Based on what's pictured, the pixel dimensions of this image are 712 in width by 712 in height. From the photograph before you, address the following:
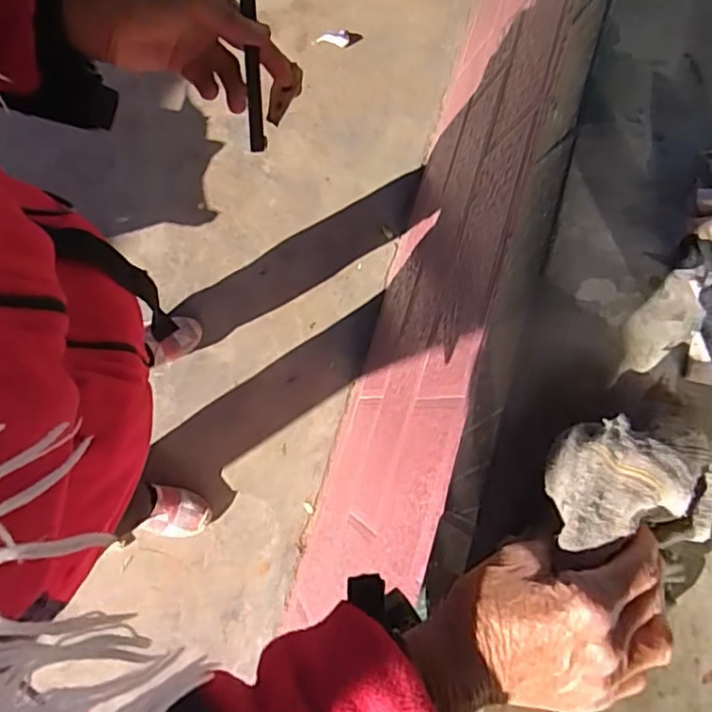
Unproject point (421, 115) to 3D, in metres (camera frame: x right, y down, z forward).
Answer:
(0.160, -0.598, 1.448)

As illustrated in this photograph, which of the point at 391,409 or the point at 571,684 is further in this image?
the point at 391,409

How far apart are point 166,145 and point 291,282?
0.423m

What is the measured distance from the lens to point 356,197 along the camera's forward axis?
55.23 inches

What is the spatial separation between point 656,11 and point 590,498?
0.365 meters

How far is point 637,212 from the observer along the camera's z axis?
0.435 meters

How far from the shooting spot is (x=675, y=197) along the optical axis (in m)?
0.434

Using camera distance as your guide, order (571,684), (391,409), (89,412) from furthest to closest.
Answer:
(391,409) > (89,412) > (571,684)

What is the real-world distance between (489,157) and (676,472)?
0.667 meters

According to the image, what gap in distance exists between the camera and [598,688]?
1.087 ft

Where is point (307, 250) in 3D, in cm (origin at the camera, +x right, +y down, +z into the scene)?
(-11.6, -25.2, 138.7)

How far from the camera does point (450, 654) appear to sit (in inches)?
13.01

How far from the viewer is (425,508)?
725mm

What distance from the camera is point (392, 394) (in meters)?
1.041

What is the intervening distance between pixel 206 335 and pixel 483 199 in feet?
2.288

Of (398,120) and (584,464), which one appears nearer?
(584,464)

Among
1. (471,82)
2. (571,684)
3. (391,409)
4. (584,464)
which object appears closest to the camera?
(571,684)

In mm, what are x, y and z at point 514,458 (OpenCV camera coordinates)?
(101, 63, 413)

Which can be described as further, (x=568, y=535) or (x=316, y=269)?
(x=316, y=269)

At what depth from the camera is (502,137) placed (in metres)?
0.875

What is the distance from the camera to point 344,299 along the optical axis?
1384mm

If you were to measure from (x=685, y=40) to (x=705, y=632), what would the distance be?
1.329ft

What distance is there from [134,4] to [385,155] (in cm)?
112.0
